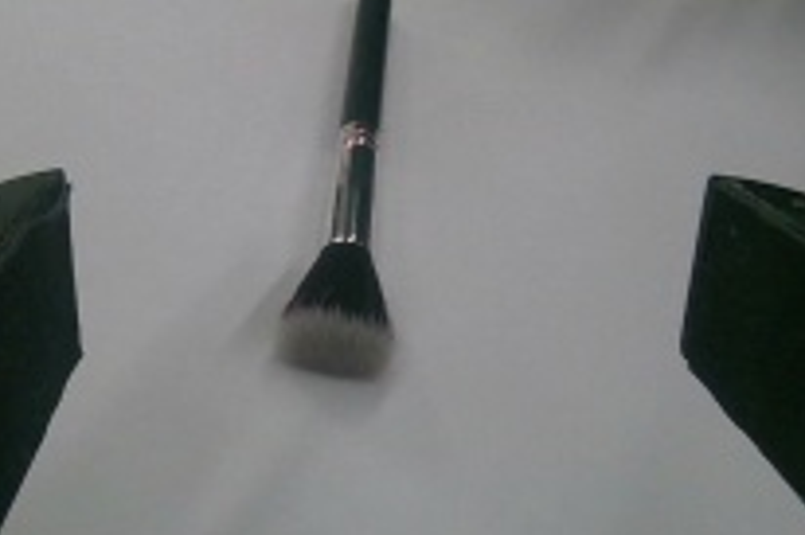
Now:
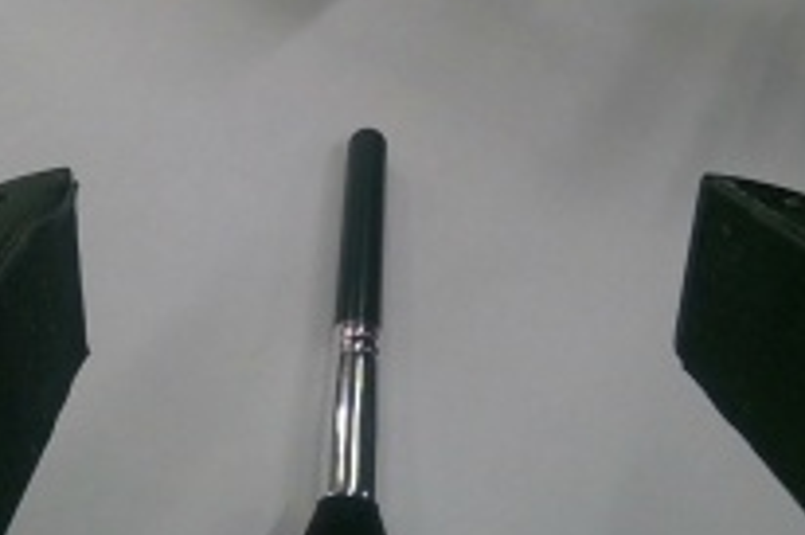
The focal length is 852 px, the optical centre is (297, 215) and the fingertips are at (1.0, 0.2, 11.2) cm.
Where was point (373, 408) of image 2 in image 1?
[370, 187]
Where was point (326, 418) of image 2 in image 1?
[330, 196]
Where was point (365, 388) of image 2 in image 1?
[364, 171]
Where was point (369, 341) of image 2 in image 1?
[370, 139]
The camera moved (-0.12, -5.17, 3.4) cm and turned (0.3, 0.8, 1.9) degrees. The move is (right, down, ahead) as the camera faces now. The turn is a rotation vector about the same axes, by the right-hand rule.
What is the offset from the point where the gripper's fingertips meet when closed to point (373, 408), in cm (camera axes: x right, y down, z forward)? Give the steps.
In image 1: (370, 187)
Lens distortion: small
With the camera's turn undone = (370, 187) rotated by (-0.3, -0.8, -1.9) degrees = (357, 189)
Disparity in y = 189 - 408 = -219 px
Pixels from centre = 189 - 215 = -26 px
Depth = (focal length · move down - pixels from centre · move ahead) / disparity = (852 · (-5.17) - (-26) · 3.4) / (-219) = (-4404.84 - (-88.4)) / (-219) = -4316.44 / (-219) = 19.7 cm
Right of the camera = (x - centre x) · depth / focal length = (373 - 297) · 19.7 / 852 = 1.8 cm
Down from the camera = (y - centre y) · depth / focal length = (408 - 215) · 19.7 / 852 = 4.5 cm
From the fingertips = (right, down, depth) - fingertips = (1.8, 4.5, 19.7) - (1.0, 0.2, 11.2) = (0.8, 4.3, 8.5) cm
Is that point where the fingertips would close? no
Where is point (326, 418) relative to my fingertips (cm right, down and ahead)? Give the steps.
In image 1: (330, 196)
Lens distortion: small
With the camera's turn undone = (330, 196) rotated by (-0.3, -0.8, -1.9) degrees = (318, 200)
Disparity in y = 200 - 418 = -218 px
Pixels from centre = 200 - 215 = -15 px
Depth = (focal length · move down - pixels from centre · move ahead) / disparity = (852 · (-5.17) - (-15) · 3.4) / (-218) = (-4404.84 - (-51)) / (-218) = -4353.84 / (-218) = 20.0 cm
Right of the camera = (x - centre x) · depth / focal length = (326 - 297) · 20.0 / 852 = 0.7 cm
Down from the camera = (y - centre y) · depth / focal length = (418 - 215) · 20.0 / 852 = 4.8 cm
From the fingertips = (right, down, depth) - fingertips = (0.7, 4.8, 20.0) - (1.0, 0.2, 11.2) = (-0.3, 4.6, 8.8) cm
Is that point where the fingertips would close? no
